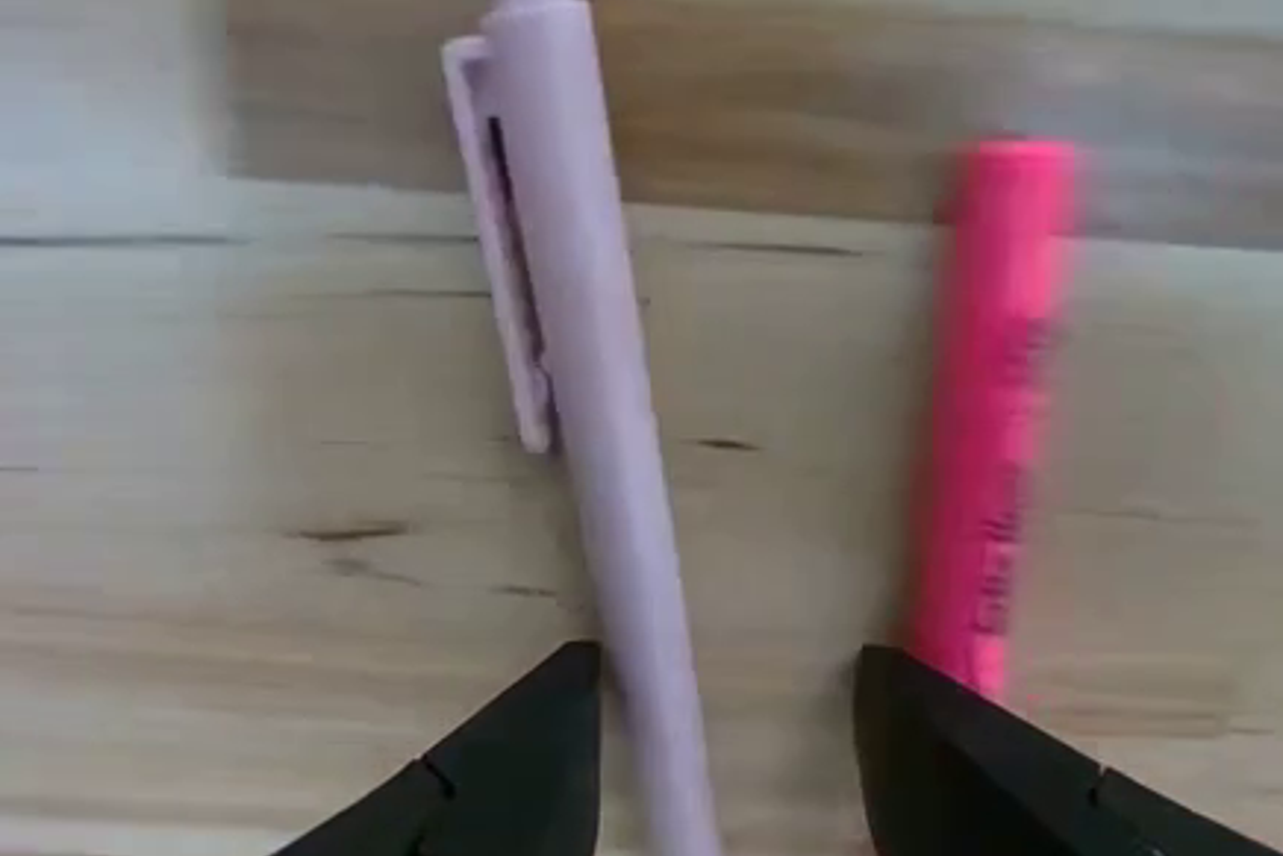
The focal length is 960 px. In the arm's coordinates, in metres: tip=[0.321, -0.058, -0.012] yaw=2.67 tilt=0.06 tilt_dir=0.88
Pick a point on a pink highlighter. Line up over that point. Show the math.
Pink highlighter: pixel (1013, 189)
Where the gripper would land: (743, 674)
Offset right in the image ≈ 0.023 m
Offset up in the image ≈ 0.054 m
Image right, in the arm's axes = (cos(yaw), sin(yaw)) = (cos(2.67), sin(2.67)) = (-0.891, 0.454)
Image up, in the arm's axes = (-sin(yaw), cos(yaw)) = (-0.454, -0.891)
Move = offset right × image right + offset up × image up = 0.023 × (-0.891, 0.454) + 0.054 × (-0.454, -0.891) = (-0.045, -0.038) m
Goal = tip + move = (0.321, -0.058) + (-0.045, -0.038) = (0.276, -0.096) m
Length of the move = √((-0.045)² + (-0.038)²) = 0.059 m
Lined up before the move (within 0.02 m)? 0.059 ≥ 0.02, so no
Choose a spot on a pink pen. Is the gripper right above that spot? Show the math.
Pink pen: pixel (522, 66)
Where the gripper would land: (743, 674)
Offset right in the image ≈ -0.022 m
Offset up in the image ≈ 0.065 m
Image right, in the arm's axes = (cos(yaw), sin(yaw)) = (cos(2.67), sin(2.67)) = (-0.891, 0.454)
Image up, in the arm's axes = (-sin(yaw), cos(yaw)) = (-0.454, -0.891)
Move = offset right × image right + offset up × image up = -0.022 × (-0.891, 0.454) + 0.065 × (-0.454, -0.891) = (-0.010, -0.068) m
Goal = tip + move = (0.321, -0.058) + (-0.010, -0.068) = (0.311, -0.126) m
Length of the move = √((-0.010)² + (-0.068)²) = 0.069 m
Lined up (within 0.02 m)? 0.069 ≥ 0.02, so no
